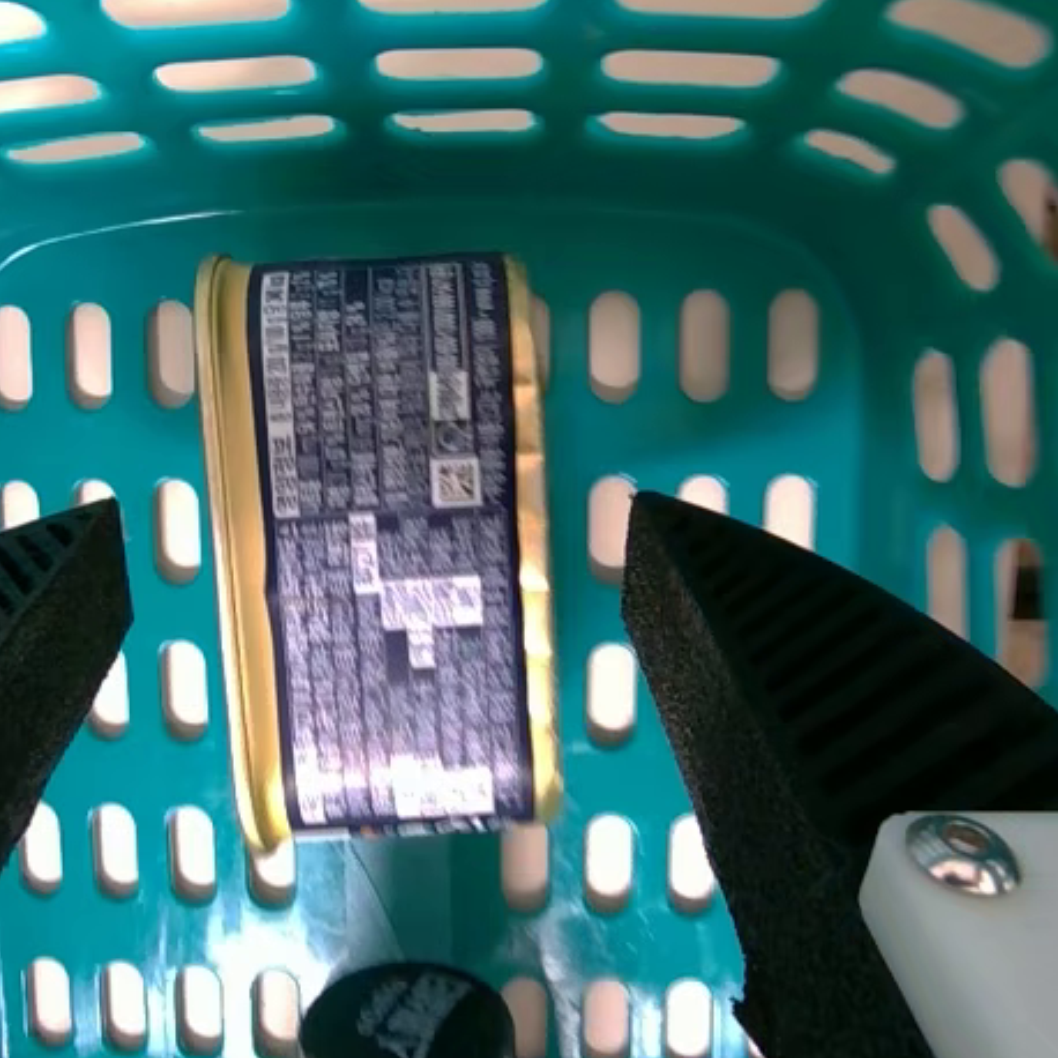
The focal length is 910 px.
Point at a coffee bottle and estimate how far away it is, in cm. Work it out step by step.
Location: (405, 1036)
Edges: (301, 1026), (511, 1026)
Apparent size = 511 − 301 = 210 px
Real size ≈ 4.3 cm
Distance from the camera = focal length × real size ÷ apparent size = 910 × 4.3 ÷ 210 = 18.6 cm
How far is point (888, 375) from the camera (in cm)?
16.9
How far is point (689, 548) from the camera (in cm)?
11.8
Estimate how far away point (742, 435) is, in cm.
17.9
